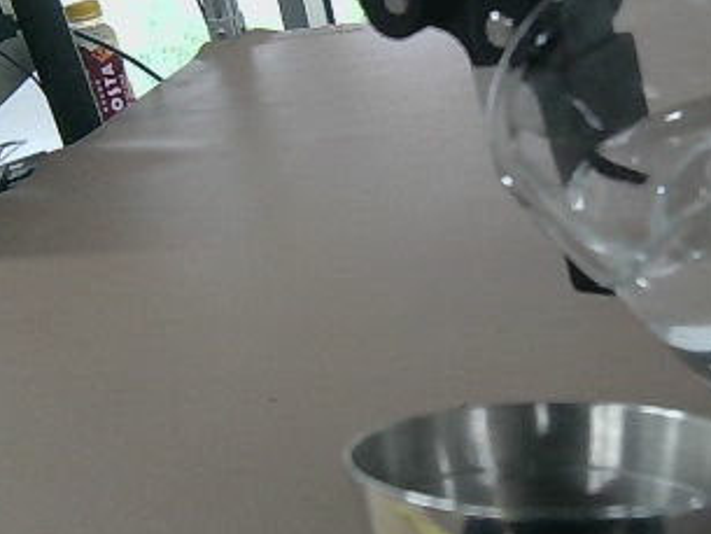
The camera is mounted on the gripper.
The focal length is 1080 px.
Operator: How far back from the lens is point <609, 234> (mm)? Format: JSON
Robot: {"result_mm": 139}
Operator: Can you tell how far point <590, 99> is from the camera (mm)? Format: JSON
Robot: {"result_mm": 143}
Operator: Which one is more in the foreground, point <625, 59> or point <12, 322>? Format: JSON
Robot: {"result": "point <625, 59>"}
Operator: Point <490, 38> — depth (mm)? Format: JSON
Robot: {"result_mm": 163}
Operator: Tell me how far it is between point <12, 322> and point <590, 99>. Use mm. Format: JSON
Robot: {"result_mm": 574}
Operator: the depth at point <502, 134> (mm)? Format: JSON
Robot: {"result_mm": 151}
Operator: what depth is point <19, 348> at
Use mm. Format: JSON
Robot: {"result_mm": 629}
